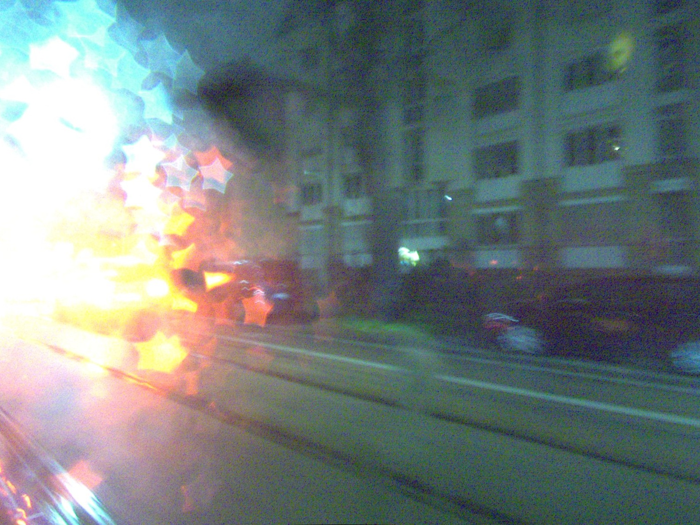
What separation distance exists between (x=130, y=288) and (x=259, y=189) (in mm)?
25533

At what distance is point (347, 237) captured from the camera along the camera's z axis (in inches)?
995

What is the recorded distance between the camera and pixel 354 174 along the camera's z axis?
2491cm

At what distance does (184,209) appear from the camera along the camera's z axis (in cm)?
3788

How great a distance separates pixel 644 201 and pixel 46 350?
18.3m

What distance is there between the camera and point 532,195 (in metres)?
18.3

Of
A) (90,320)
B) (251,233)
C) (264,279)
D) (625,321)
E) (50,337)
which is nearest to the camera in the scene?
(625,321)

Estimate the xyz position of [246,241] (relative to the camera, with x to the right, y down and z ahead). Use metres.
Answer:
(-8.38, -1.62, 35.13)

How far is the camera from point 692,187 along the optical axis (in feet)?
50.4

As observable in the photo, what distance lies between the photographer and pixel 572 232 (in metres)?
17.4

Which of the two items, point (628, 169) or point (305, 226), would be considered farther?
point (305, 226)

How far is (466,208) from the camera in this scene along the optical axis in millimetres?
20311

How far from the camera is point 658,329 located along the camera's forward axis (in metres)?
6.59

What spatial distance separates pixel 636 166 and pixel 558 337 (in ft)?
38.4

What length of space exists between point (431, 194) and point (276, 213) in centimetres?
1752

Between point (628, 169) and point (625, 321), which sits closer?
point (625, 321)

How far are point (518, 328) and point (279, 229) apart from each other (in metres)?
31.4

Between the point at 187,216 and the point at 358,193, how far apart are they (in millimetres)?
16613

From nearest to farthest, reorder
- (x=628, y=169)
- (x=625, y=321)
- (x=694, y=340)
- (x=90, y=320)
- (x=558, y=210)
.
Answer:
1. (x=694, y=340)
2. (x=625, y=321)
3. (x=90, y=320)
4. (x=628, y=169)
5. (x=558, y=210)

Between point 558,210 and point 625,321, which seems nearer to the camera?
point 625,321

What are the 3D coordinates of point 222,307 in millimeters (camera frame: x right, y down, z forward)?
(-4217, 1436, 14326)

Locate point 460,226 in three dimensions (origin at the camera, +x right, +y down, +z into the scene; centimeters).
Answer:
(517, -163, 2049)

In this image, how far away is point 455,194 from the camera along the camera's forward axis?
2062 cm
